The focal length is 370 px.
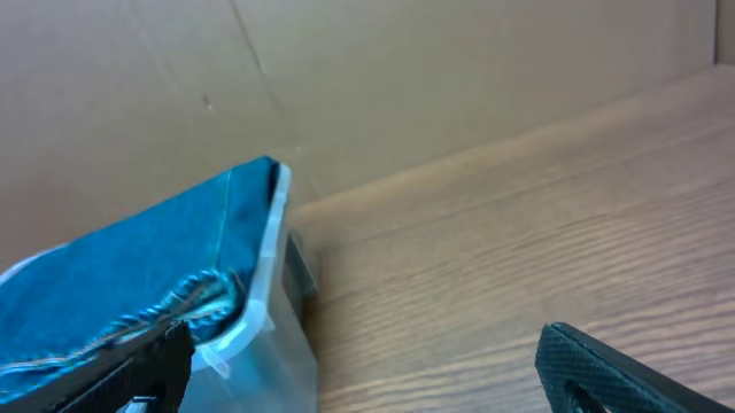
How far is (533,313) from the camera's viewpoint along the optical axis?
318mm

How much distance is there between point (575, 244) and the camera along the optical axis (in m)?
0.365

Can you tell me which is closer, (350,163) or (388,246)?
(388,246)

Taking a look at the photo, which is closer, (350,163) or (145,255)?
(145,255)

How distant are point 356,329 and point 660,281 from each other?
26.9 cm

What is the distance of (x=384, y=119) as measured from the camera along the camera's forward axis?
0.603 m

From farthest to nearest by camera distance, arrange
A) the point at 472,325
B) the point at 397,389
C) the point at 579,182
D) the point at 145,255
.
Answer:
1. the point at 579,182
2. the point at 145,255
3. the point at 472,325
4. the point at 397,389

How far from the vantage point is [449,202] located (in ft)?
1.659

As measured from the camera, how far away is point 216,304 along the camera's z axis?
24.8cm

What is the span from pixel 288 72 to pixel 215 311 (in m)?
0.416

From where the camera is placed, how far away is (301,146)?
61.6cm

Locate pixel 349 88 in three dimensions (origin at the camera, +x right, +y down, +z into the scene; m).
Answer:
(-0.022, -0.180, 0.577)

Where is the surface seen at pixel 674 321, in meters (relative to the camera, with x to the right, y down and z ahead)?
(0.228, 0.086, 0.271)

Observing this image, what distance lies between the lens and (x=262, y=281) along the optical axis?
0.261 metres

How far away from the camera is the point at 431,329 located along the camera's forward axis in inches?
13.52

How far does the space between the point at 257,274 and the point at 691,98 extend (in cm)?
62.6

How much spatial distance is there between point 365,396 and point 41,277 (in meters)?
0.344
